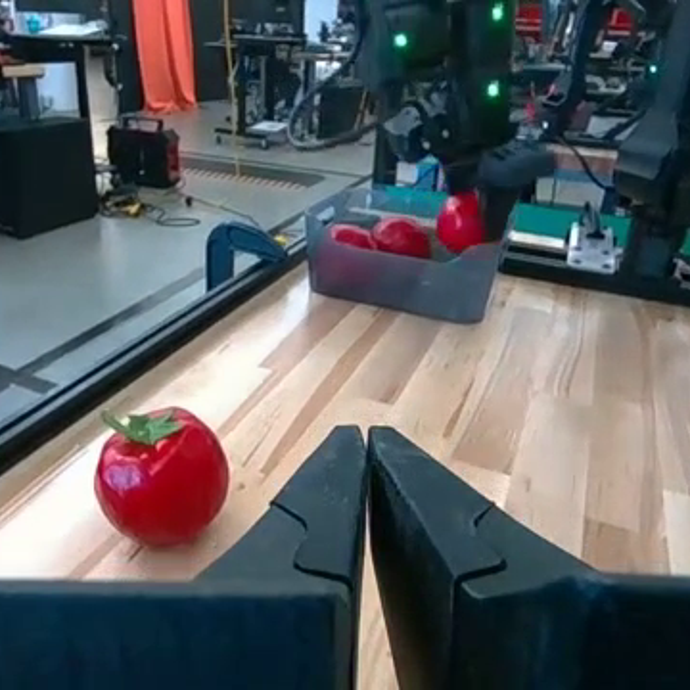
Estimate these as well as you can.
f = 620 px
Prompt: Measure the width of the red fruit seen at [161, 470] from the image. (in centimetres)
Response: 6.4

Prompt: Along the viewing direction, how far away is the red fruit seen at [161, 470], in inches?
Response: 11.5

